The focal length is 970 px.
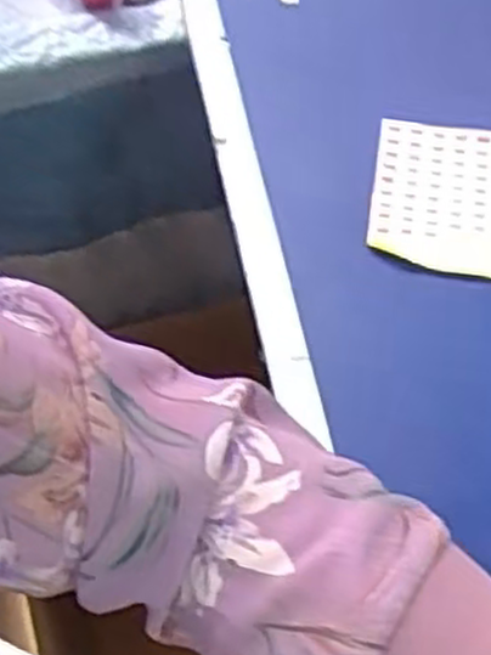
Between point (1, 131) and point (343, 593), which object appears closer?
point (343, 593)

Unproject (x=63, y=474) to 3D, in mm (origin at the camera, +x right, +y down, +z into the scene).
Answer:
(-59, 49, 321)

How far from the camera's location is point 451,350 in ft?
1.536

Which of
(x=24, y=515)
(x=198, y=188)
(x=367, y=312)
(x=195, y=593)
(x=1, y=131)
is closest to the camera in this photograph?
(x=24, y=515)

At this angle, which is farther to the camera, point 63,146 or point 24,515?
point 63,146

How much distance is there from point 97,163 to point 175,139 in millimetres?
55

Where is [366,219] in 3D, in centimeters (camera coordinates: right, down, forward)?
(6.1, -5.4, 49.7)

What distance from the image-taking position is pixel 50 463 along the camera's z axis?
317 millimetres

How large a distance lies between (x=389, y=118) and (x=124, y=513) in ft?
0.966

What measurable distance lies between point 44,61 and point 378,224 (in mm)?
240

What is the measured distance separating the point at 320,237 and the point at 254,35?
147mm

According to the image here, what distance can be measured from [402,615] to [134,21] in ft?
1.416

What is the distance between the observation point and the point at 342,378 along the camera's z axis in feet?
1.557

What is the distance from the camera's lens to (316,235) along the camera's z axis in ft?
1.638

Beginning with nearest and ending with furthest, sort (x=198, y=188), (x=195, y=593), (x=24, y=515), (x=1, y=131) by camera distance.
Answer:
(x=24, y=515)
(x=195, y=593)
(x=1, y=131)
(x=198, y=188)

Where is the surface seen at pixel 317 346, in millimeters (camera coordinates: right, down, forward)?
(36, 10, 485)

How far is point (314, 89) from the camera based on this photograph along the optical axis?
0.560 meters

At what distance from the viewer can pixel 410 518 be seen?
34.9cm

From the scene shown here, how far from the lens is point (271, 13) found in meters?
0.596

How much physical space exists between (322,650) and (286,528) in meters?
0.045

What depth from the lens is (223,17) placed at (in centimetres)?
58.5

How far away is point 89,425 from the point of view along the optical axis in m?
0.329

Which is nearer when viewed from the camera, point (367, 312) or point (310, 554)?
point (310, 554)
